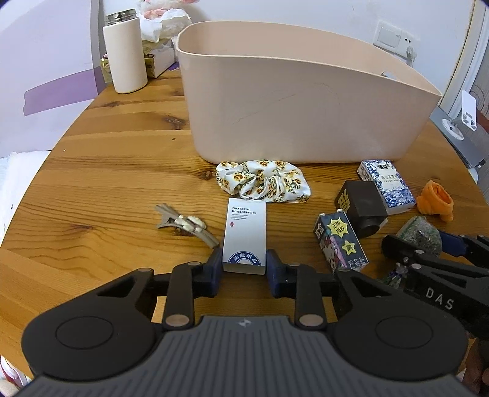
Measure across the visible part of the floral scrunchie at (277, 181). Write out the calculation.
True span ≈ 8.0 cm
Edges: (216, 180), (306, 181)
Span in pixels = √((306 - 216)² + (181 - 180)²) = 90 px
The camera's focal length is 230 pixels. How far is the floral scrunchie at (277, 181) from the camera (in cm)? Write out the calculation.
Depth = focal length × true span / span in pixels = 230 × 8.0 / 90 = 20.4 cm
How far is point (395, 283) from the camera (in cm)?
14.6
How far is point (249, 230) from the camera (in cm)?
16.0
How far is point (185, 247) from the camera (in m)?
0.176
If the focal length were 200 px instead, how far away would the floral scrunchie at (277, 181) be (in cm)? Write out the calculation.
Depth = focal length × true span / span in pixels = 200 × 8.0 / 90 = 17.8 cm
